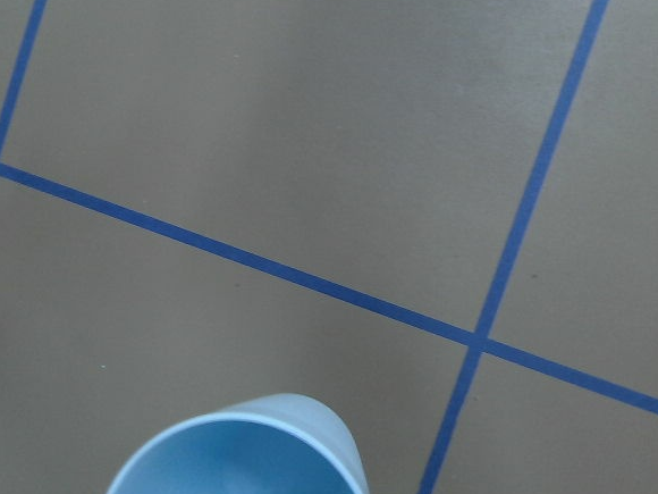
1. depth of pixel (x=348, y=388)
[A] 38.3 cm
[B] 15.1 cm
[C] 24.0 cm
A
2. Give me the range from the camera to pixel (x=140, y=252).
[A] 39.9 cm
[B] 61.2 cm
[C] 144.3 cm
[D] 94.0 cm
A
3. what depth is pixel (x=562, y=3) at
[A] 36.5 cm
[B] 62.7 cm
A
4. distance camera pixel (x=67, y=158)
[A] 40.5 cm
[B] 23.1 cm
A
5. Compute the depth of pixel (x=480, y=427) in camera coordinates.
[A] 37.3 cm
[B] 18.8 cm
A
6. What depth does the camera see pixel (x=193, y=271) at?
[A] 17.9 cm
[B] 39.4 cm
B
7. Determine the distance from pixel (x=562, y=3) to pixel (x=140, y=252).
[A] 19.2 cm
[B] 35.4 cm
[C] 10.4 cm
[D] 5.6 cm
B
